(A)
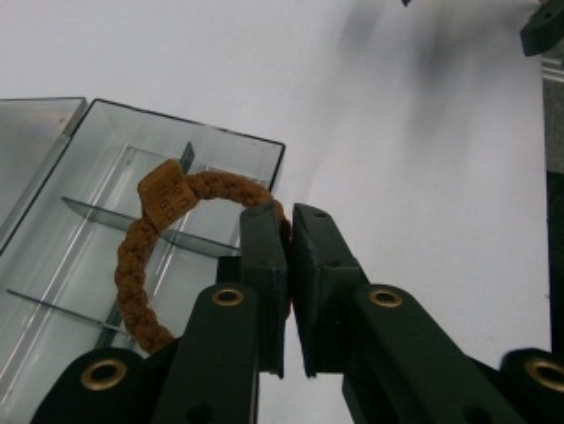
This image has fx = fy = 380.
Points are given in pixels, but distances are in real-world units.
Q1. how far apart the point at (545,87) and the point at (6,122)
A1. The distance of the point at (545,87) from the point at (6,122) is about 54.9 in.

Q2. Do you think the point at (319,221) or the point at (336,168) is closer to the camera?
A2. The point at (319,221) and the point at (336,168) differ in depth, and the closer of them is the point at (319,221).

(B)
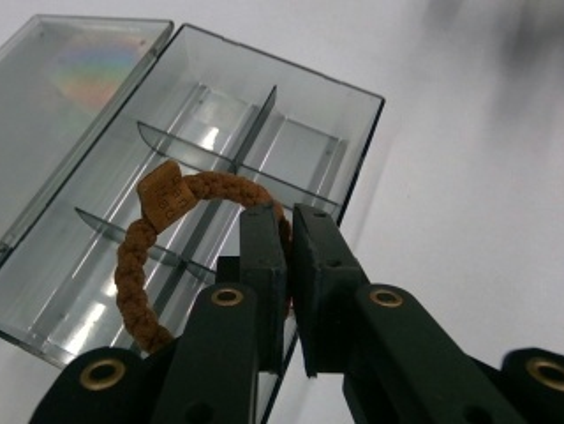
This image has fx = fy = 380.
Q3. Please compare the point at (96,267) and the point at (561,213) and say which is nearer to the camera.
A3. Comparing the point at (96,267) and the point at (561,213), the smaller distance from the camera belongs to the point at (96,267).

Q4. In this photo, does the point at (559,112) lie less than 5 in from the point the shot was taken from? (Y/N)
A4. N

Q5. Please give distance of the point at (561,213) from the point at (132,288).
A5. The actual distance between the point at (561,213) and the point at (132,288) is close to 10.5 in.

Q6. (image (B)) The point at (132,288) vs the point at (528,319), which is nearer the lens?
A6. The nearer to the camera, of the point at (132,288) and the point at (528,319), is the point at (132,288).

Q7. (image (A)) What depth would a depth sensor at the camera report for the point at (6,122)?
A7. The point at (6,122) lies at roughly 10.4 in from the camera.

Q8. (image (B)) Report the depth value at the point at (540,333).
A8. The distance from the camera to the point at (540,333) is 8.5 in.

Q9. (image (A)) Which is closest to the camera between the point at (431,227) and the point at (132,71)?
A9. Comparing the point at (431,227) and the point at (132,71), the smaller distance from the camera belongs to the point at (431,227).

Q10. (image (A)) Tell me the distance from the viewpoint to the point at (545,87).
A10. The point at (545,87) has a depth from the camera of 47.4 in.

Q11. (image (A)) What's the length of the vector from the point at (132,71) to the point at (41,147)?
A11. From the point at (132,71) to the point at (41,147) it is 3.6 in.

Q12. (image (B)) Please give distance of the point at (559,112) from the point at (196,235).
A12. The actual distance between the point at (559,112) and the point at (196,235) is close to 10.6 in.

